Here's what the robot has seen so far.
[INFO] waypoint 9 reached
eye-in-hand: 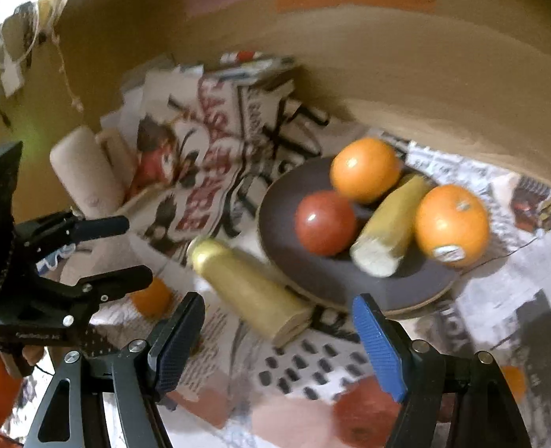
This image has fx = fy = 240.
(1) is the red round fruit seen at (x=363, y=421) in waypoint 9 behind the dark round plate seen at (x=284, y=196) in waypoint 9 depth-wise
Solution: no
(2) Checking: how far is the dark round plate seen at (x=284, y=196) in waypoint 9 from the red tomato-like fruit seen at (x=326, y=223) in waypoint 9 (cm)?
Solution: 8.4
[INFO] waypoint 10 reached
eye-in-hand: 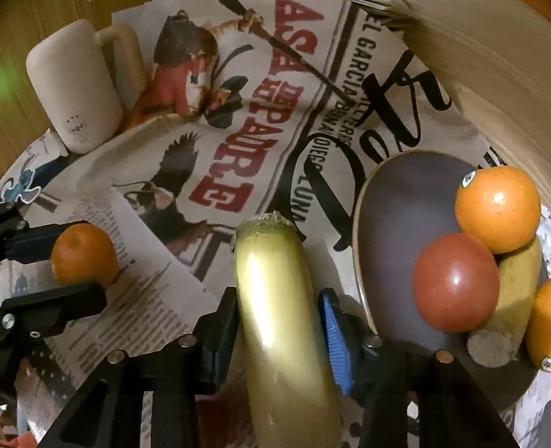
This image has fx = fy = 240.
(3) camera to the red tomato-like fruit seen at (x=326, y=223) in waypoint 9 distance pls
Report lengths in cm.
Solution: 17.1
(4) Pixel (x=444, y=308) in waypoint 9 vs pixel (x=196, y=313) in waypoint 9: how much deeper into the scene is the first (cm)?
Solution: 4.6
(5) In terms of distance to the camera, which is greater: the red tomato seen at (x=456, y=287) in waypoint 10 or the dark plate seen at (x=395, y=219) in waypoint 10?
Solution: dark plate
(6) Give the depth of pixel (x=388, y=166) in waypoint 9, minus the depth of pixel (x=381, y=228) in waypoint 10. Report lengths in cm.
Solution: 5.4
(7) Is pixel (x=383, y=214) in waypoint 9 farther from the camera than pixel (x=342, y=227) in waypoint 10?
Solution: yes
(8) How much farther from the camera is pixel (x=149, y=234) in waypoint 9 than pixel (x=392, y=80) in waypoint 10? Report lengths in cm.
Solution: 10.9
